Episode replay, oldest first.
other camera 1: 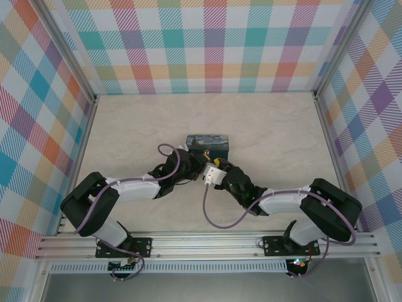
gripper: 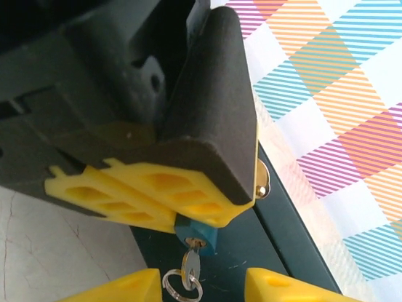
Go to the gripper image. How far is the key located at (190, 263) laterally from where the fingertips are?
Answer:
left by 0.5 centimeters
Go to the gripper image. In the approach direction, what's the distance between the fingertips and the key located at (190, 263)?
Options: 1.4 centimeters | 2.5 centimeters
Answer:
1.4 centimeters
